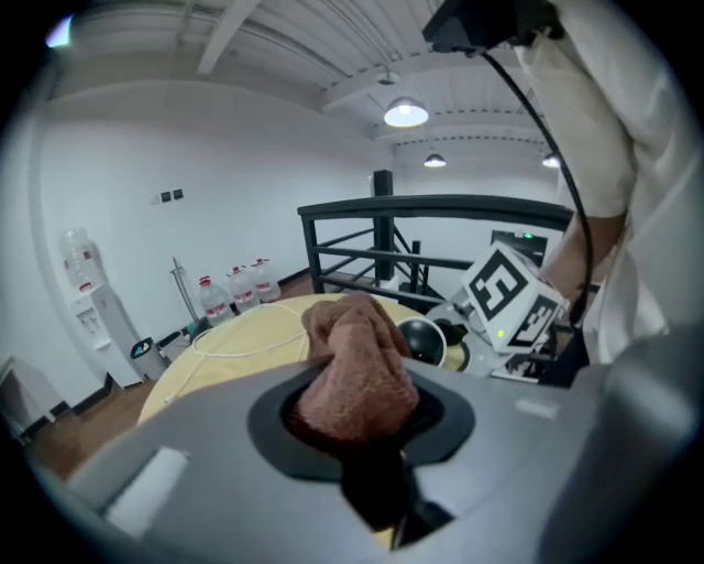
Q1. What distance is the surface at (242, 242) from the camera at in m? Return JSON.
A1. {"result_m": 1.56}

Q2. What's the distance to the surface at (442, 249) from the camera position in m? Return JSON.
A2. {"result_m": 3.89}

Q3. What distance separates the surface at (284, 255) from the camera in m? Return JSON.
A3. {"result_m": 2.04}

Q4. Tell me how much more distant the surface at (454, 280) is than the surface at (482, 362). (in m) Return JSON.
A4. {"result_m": 3.60}

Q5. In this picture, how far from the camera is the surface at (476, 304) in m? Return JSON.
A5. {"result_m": 0.14}

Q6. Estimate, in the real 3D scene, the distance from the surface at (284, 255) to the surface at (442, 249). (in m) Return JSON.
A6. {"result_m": 3.67}

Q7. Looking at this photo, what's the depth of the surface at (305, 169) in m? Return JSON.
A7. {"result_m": 2.02}

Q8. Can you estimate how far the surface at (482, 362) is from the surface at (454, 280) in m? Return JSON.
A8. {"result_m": 4.30}

